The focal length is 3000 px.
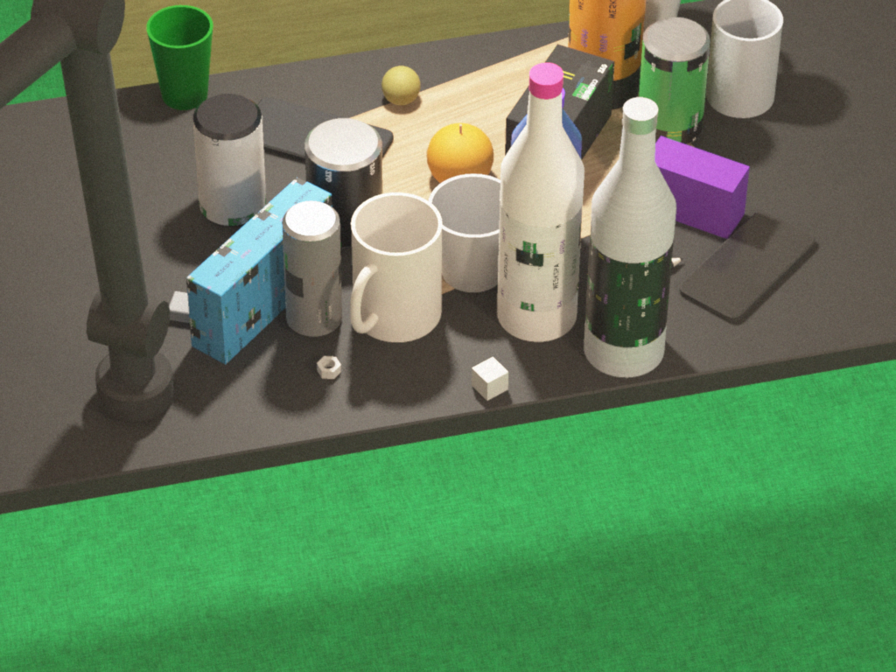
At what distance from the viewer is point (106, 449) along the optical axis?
9.002 ft

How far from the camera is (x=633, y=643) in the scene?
3768 millimetres

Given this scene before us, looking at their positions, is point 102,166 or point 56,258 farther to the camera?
point 56,258

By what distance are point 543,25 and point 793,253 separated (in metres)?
0.42

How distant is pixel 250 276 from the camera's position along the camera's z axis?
9.137 ft

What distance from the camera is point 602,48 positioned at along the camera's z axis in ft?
9.88

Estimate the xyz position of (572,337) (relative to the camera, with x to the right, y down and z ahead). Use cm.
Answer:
(11.8, 0.1, 284.7)

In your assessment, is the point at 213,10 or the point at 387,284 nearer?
the point at 387,284

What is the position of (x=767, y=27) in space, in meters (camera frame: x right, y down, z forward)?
(0.325, -0.313, 3.052)

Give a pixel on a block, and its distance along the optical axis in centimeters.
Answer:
(489, 378), 277.5 centimeters

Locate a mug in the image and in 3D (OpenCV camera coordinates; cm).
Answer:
[396,268], at (-4.7, -6.2, 276.9)

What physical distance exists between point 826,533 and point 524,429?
428mm

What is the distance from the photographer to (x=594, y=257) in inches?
107.39

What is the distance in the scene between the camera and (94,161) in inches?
99.43

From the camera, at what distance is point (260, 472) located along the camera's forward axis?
3964 mm

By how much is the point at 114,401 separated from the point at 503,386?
1.180 ft

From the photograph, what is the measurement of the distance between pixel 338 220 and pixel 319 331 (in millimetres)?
124

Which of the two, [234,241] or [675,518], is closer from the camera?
[234,241]

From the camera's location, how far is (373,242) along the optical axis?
2.85 m
